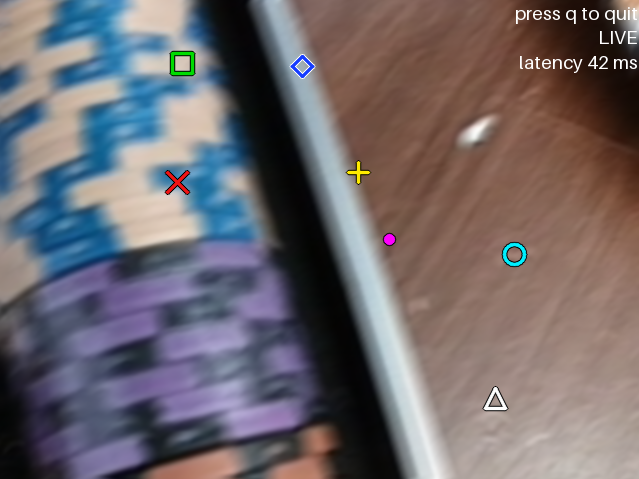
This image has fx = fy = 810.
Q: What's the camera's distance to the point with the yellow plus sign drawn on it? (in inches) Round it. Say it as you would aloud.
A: six inches
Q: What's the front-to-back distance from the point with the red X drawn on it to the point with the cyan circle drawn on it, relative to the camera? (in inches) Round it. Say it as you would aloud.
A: two inches
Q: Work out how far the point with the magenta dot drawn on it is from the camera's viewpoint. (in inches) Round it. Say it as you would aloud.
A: six inches
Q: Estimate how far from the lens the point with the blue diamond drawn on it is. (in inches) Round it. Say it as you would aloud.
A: five inches
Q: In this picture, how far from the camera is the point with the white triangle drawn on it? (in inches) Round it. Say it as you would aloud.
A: six inches
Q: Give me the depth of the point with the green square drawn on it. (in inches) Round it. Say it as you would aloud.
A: four inches
